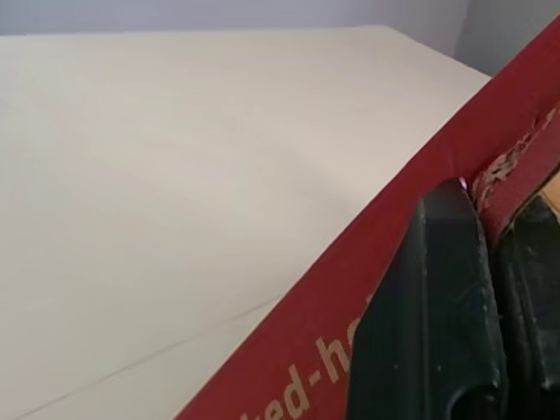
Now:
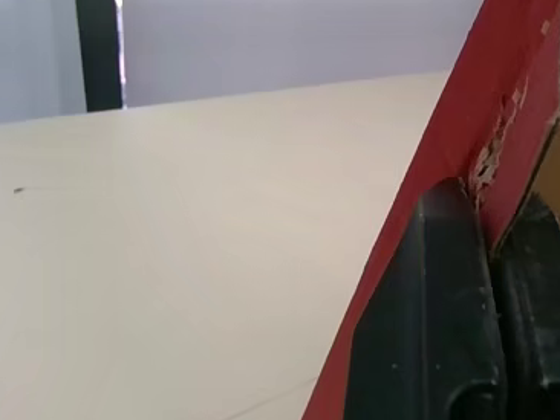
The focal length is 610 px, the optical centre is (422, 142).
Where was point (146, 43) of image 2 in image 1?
out of view
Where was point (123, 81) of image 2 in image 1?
out of view
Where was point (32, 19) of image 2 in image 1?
out of view
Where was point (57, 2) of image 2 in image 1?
out of view
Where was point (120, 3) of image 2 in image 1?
out of view
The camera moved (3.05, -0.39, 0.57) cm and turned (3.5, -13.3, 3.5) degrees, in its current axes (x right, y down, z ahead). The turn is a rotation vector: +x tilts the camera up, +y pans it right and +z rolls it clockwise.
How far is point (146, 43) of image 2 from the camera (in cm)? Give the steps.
Match in image 1: out of view, so can't triangulate
Depth ~ 66.5 cm
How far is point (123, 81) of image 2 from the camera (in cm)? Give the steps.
Match in image 1: out of view, so can't triangulate
Depth ~ 66.9 cm
